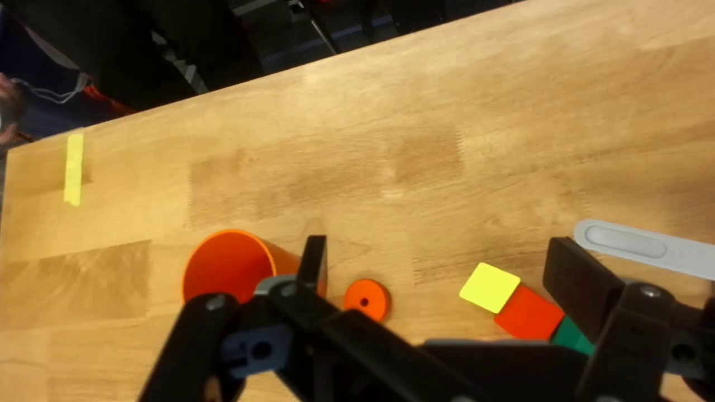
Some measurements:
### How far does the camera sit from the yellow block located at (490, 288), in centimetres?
27.8 cm

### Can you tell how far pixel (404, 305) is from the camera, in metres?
0.327 m

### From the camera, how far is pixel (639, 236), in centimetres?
23.7 cm

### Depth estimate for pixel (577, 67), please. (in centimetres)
32.0 cm

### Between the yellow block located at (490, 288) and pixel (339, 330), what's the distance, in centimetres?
21.1 cm

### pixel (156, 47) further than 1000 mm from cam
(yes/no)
no

